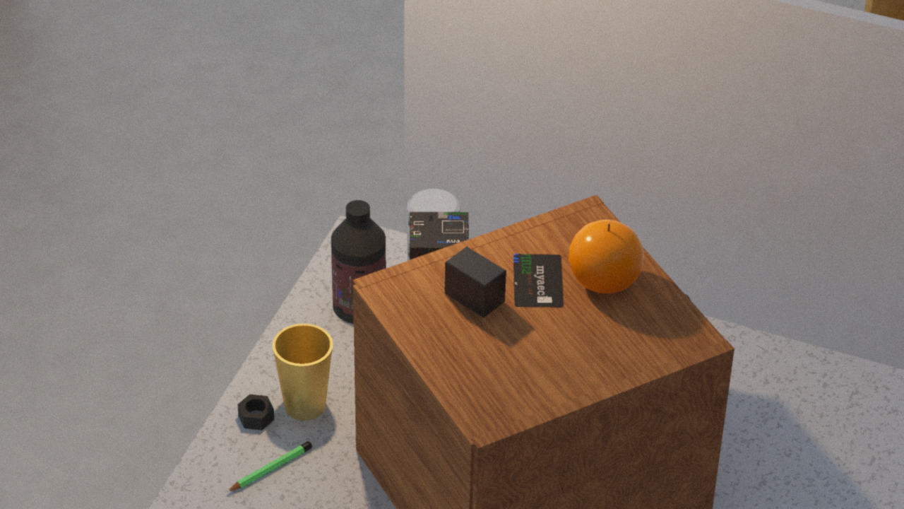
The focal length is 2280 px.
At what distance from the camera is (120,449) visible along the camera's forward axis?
11.865ft

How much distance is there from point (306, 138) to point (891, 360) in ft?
4.617

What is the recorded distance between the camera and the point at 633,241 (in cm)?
249.0

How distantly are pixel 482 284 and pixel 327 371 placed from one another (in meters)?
0.318

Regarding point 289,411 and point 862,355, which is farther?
point 862,355

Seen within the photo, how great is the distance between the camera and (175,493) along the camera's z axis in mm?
2654

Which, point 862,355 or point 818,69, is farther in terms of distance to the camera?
point 862,355

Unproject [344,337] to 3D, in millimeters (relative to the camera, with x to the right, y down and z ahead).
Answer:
(-135, 104, 2850)

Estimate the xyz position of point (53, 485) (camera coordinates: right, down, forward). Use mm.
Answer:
(-622, 360, 3559)

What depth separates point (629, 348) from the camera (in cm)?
246.3

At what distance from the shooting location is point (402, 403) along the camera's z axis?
8.215ft

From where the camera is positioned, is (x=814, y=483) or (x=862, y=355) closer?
(x=814, y=483)

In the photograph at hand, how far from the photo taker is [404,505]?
2611 millimetres

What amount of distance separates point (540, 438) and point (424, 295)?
0.760 ft

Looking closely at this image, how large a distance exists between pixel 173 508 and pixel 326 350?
262 mm

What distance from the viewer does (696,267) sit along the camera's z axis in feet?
10.460

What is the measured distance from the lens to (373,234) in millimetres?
2798
